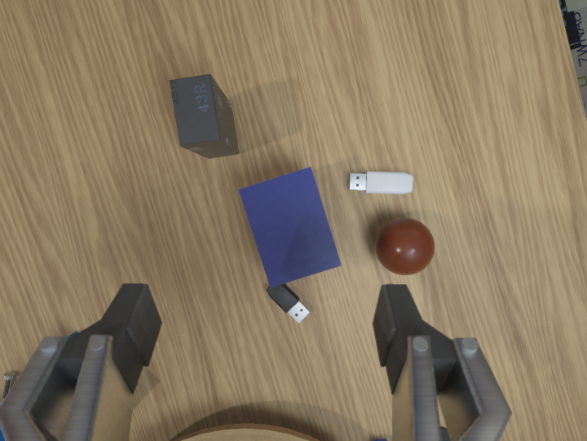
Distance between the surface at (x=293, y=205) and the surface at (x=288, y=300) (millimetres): 82 millimetres
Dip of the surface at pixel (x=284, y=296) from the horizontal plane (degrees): 1 deg
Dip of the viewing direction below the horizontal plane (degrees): 86 deg
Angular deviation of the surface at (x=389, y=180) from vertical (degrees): 90 deg
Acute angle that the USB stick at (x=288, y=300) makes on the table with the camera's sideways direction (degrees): 45 deg
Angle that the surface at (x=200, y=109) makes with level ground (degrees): 0 deg
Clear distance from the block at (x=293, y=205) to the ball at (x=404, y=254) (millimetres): 28 millimetres
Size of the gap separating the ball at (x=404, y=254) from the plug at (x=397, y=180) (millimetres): 19 millimetres
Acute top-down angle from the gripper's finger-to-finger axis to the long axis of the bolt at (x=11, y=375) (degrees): 76 deg
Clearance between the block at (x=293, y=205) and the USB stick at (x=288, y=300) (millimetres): 5 millimetres
